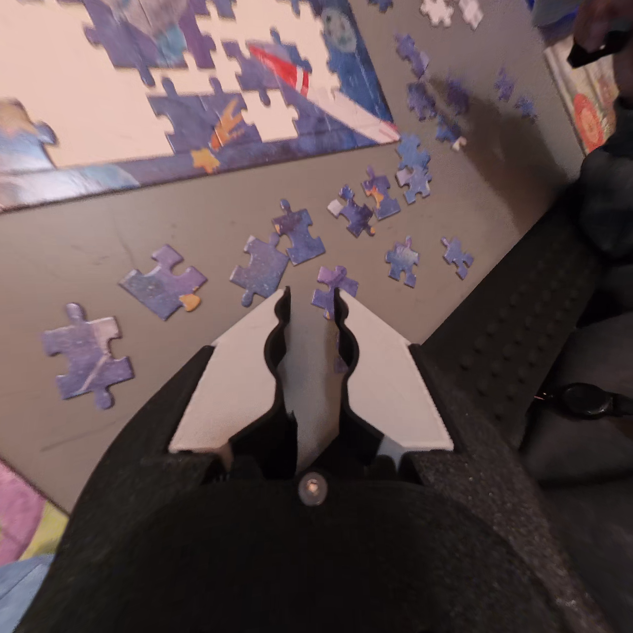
<question>Pixel (x=44, y=562) is less than 3 inches from camera, true? Reply YES or NO.</question>
<answer>NO</answer>
<question>how far away is pixel (x=32, y=127) from the camera in this shot
Answer in inches. A rough figure will do.</question>
<answer>around 5 inches</answer>
<question>Is pixel (x=19, y=457) or is pixel (x=441, y=76) the farther one from the camera?</question>
<answer>pixel (x=441, y=76)</answer>
<question>How far away does pixel (x=70, y=207) sit from the point where this was shot? Answer in inches. A rough figure will do.</question>
<answer>around 5 inches</answer>
<question>So how far away from us is pixel (x=557, y=456) in this picture? Answer in inches. A rough figure will do.</question>
<answer>around 8 inches</answer>
<question>How far does pixel (x=409, y=90) lie from the point of view of this shot? Answer in inches. A rough figure will do.</question>
<answer>around 9 inches</answer>
